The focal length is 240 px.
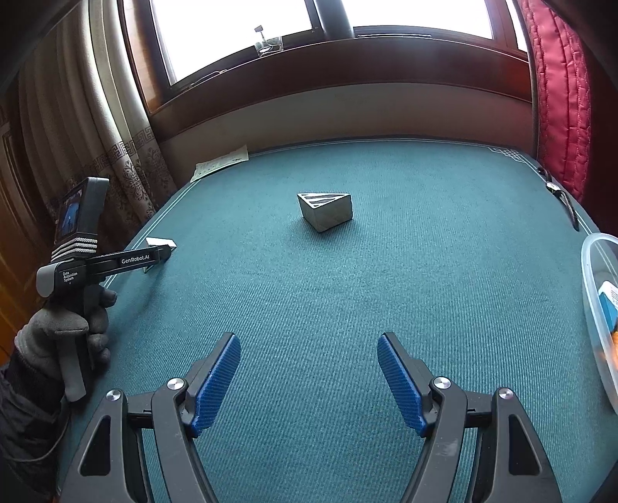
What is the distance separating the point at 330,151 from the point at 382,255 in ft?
0.963

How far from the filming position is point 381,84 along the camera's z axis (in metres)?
0.370

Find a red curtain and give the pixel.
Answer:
(560,97)

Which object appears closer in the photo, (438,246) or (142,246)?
(438,246)

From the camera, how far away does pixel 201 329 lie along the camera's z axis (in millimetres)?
186

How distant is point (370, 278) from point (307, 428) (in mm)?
121

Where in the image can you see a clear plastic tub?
(595,310)

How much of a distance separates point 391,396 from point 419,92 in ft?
1.768

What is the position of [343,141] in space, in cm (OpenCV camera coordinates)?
(6.7, -26.7, 43.4)

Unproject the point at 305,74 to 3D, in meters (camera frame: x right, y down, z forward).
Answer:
(-0.011, -0.430, 0.389)

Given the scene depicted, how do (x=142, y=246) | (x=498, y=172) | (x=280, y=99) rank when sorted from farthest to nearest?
(x=280, y=99) → (x=142, y=246) → (x=498, y=172)

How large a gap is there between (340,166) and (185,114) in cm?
50.6

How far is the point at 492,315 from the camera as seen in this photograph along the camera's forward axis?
0.136 meters

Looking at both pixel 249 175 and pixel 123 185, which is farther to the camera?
pixel 123 185

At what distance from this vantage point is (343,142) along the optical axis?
43.1 centimetres

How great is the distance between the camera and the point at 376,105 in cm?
40.6

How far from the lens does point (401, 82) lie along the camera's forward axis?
353mm

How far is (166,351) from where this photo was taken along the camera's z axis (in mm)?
175

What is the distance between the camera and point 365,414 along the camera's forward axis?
11.8 cm
